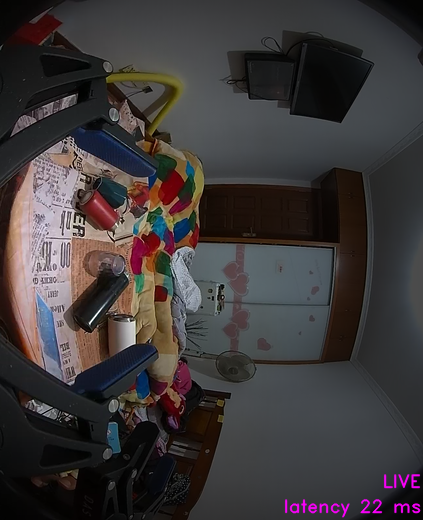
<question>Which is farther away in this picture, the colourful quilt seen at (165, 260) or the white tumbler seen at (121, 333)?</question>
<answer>the colourful quilt</answer>
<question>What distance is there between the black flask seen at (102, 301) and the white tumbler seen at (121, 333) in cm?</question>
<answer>11.5 centimeters</answer>
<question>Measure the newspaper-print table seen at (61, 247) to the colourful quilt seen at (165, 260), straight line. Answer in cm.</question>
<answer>69.1 centimeters</answer>
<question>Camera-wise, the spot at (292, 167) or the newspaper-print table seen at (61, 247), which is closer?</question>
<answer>the newspaper-print table seen at (61, 247)</answer>
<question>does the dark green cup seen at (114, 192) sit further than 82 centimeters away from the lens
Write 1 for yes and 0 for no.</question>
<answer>0</answer>
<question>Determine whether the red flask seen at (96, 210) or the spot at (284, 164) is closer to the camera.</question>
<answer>the red flask seen at (96, 210)</answer>
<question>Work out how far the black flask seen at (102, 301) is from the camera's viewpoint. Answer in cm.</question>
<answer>43.2 centimeters</answer>
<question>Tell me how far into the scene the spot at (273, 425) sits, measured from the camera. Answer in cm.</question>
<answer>115.0 centimeters</answer>
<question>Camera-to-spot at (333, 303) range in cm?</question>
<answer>211.0 centimeters</answer>
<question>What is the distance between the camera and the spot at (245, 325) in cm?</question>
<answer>234.6 centimeters</answer>
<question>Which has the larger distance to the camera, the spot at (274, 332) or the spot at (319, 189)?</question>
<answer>the spot at (319, 189)</answer>
